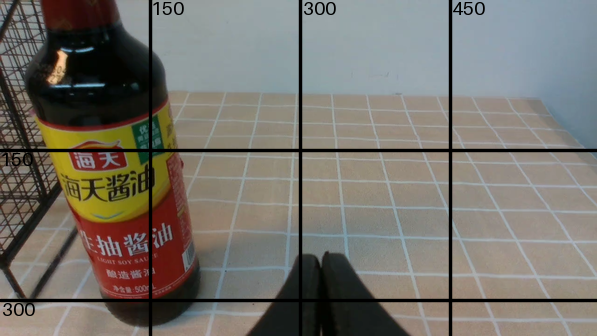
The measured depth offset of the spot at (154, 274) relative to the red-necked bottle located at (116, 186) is 1.7 inches.
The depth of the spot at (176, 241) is 10.0 inches.
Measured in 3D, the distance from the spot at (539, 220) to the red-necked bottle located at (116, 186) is 14.0 inches.
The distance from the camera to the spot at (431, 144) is 19.3 inches.
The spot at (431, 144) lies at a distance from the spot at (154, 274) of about 13.7 inches.
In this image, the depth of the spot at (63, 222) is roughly 14.2 inches.
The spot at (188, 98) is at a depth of 22.3 inches.
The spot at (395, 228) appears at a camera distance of 14.6 inches.
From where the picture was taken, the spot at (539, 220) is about 15.3 inches away.
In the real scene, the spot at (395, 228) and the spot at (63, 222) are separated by 11.2 inches, point to point.
